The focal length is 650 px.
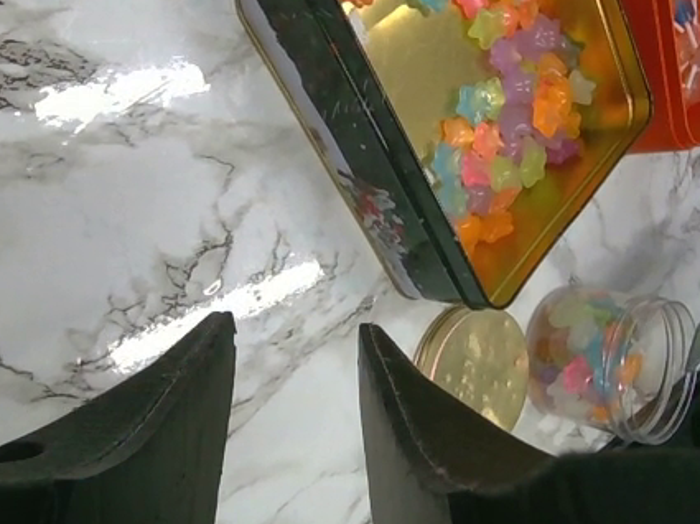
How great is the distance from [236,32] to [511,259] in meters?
0.159

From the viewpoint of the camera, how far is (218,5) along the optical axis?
249 millimetres

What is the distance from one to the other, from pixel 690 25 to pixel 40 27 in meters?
0.450

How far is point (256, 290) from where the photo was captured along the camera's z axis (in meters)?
0.268

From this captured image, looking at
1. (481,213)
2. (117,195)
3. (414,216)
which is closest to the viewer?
(117,195)

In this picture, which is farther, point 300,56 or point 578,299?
point 578,299

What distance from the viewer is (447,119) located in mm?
323

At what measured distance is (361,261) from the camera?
303 mm

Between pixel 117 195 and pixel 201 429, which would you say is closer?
pixel 201 429

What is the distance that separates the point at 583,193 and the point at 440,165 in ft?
0.239

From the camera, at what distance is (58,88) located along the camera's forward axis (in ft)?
0.699

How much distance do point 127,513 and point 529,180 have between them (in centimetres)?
31.8

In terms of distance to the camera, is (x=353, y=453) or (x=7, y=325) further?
(x=353, y=453)

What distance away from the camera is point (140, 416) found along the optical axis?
0.289ft

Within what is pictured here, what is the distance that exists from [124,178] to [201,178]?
3.1cm

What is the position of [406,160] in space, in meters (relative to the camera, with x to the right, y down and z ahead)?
(0.021, -0.039, 0.247)

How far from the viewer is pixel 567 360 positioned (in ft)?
1.213

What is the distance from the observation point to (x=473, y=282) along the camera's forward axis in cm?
27.1

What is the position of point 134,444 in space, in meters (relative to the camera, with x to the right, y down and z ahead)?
(-0.027, 0.022, 0.078)

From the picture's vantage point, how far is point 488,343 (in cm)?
34.8

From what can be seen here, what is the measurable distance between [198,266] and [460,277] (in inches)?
4.27

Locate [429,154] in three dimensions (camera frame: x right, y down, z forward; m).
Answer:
(0.038, -0.053, 0.317)

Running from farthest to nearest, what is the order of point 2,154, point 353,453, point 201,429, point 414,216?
1. point 353,453
2. point 414,216
3. point 2,154
4. point 201,429
